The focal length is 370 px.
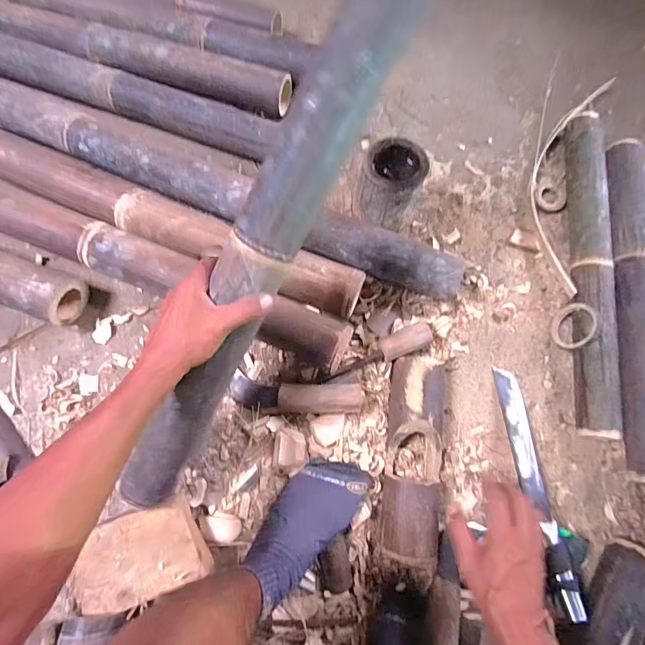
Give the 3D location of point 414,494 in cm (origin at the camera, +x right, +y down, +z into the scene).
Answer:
(12.9, 24.1, 52.5)

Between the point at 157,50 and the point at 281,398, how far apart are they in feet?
2.211

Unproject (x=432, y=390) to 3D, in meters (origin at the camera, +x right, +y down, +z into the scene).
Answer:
(0.164, 0.102, 0.559)

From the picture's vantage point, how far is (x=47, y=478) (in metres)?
0.288

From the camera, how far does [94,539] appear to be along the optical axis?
1.684 feet

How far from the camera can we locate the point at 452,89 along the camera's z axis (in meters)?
0.765

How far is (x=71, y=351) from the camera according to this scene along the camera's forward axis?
62.1cm

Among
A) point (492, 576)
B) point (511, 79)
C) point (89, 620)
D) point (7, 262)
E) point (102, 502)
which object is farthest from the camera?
point (511, 79)

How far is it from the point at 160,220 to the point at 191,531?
0.470 metres

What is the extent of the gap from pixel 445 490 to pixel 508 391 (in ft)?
0.604

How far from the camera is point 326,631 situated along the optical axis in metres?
0.519

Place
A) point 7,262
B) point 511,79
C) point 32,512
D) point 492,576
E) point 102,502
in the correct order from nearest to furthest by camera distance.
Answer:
point 32,512
point 102,502
point 492,576
point 7,262
point 511,79

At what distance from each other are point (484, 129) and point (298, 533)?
2.576 ft

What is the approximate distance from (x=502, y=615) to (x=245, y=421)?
15.37 inches

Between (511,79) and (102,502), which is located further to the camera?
(511,79)

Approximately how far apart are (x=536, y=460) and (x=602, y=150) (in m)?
0.557

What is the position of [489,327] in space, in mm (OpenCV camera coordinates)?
(283, 9, 637)

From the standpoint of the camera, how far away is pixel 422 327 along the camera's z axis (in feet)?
1.912

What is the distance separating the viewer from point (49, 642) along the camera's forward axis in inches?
19.17

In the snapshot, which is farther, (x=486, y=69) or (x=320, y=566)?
(x=486, y=69)

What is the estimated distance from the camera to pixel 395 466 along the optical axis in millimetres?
566

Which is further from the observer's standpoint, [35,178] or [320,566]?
[35,178]

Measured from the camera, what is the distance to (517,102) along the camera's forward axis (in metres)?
0.764
